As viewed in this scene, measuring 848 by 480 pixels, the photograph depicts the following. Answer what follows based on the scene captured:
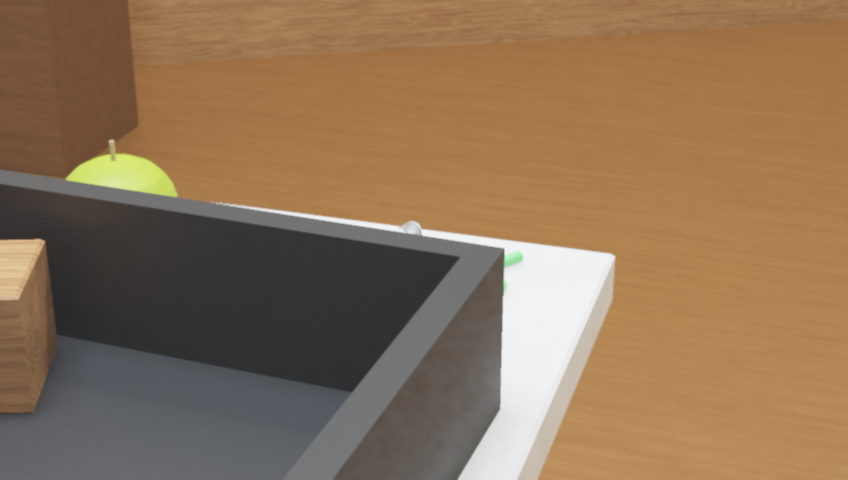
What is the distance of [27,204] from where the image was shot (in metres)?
0.627

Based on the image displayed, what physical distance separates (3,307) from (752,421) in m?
1.885

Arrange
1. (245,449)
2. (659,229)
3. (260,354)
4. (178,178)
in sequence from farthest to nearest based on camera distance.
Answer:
(178,178) → (659,229) → (260,354) → (245,449)

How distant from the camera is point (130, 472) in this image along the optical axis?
0.551 m

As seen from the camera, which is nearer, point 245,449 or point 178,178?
point 245,449

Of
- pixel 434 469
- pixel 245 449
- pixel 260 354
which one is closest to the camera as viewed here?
pixel 434 469

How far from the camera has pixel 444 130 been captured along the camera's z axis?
11.526 ft

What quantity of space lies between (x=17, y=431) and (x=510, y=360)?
0.700 feet

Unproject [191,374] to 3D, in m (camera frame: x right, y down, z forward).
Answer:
(-0.101, 0.059, 0.619)

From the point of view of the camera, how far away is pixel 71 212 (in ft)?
2.034

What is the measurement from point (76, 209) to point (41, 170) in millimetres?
2723

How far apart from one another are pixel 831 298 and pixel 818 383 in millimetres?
331

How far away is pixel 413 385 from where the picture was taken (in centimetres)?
48.2

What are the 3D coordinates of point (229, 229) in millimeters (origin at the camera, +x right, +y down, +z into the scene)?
(-81, -4, 594)

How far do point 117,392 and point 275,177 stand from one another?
2.646 m

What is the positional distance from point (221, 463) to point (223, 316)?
79mm

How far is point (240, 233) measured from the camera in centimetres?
59.3

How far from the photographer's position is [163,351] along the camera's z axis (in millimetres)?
633

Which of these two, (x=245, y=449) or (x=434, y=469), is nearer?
(x=434, y=469)

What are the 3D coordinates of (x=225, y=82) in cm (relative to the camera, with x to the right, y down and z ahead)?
(-53.7, -42.6, 384.7)

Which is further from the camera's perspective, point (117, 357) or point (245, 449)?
point (117, 357)

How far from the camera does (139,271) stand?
0.620 m

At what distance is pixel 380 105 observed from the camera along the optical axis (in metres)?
3.680
